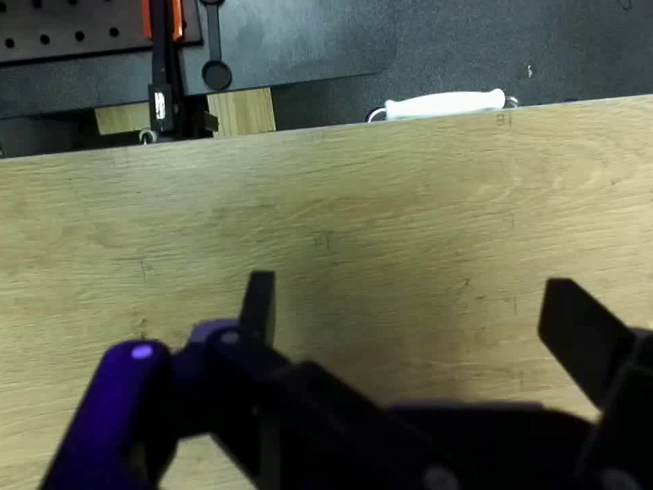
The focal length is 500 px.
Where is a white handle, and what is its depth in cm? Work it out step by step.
Location: (451, 103)
Edges: (385, 110), (505, 97)
Size in pixels = √((505 - 385)² + (110 - 97)²) = 121 px
Actual size ≈ 9.1 cm
Depth = focal length · actual size / size in pixels = 500 · 9.1 / 121 = 37.6 cm
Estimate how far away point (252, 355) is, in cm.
11.2
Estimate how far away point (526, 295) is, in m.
0.372
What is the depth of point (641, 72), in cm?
125.0
